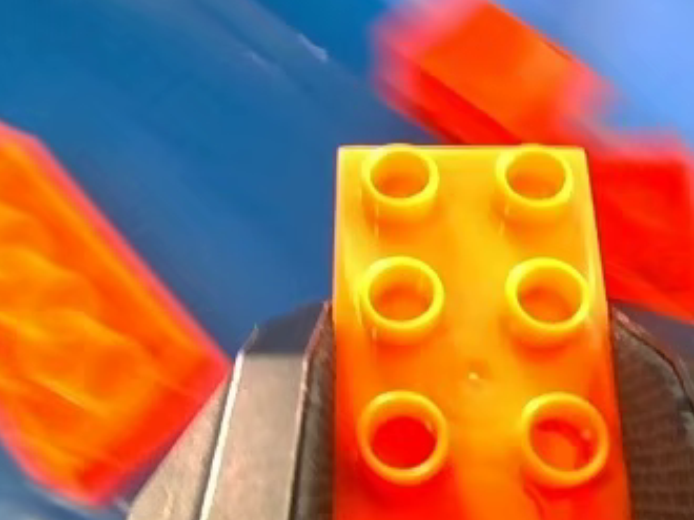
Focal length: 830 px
Input: Say which is more distant from the camera: the orange brick @ (480, 445) or point (83, 506).
Output: Point (83, 506)
Input: In the actual world, point (379, 432) is how far from point (444, 314) (centimetres)?
Output: 1.6 centimeters
Input: How much is the distance from point (459, 95) to the orange brick @ (480, 445) (centimetres)?
Output: 9.1 centimeters
Input: Depth difference? point (459, 95) vs. point (631, 312). I need it in centimetres.
Output: 6.9 centimeters
